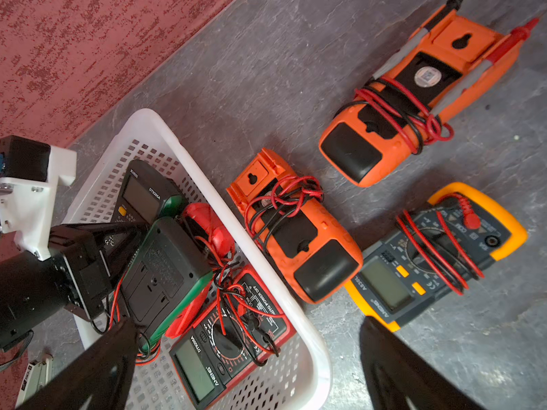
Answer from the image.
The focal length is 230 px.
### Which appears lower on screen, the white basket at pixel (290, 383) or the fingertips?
The white basket at pixel (290, 383)

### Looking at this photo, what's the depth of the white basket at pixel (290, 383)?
20.5 cm

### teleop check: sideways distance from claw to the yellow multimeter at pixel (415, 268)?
Right 15.4 cm

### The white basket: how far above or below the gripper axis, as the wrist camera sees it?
Down 14.0 cm

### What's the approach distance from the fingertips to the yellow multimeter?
10.0 cm

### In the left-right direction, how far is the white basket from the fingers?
Right 4.0 cm

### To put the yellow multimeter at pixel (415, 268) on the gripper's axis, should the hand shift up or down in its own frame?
Down

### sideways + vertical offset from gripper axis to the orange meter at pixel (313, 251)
Right 6.8 cm; down 5.8 cm

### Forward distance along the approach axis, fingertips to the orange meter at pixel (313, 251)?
12.4 cm

